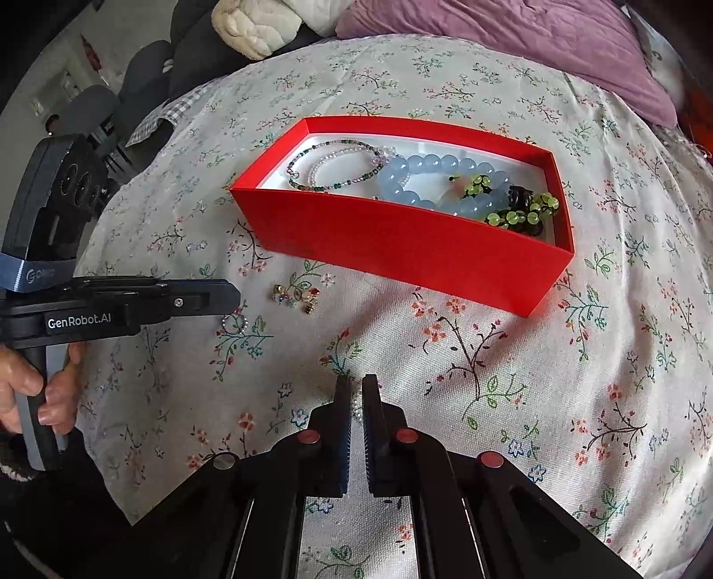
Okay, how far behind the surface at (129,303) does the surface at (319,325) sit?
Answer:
6.8cm.
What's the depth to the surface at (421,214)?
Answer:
10.7cm.
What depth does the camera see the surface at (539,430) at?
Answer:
10.7cm.
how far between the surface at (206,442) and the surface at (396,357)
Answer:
12.2cm.
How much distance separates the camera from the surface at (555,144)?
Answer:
18.1cm.
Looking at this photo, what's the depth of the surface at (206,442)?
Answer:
13.1cm.
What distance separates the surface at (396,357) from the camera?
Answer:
14.0cm.
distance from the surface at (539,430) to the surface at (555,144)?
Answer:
26.2cm.
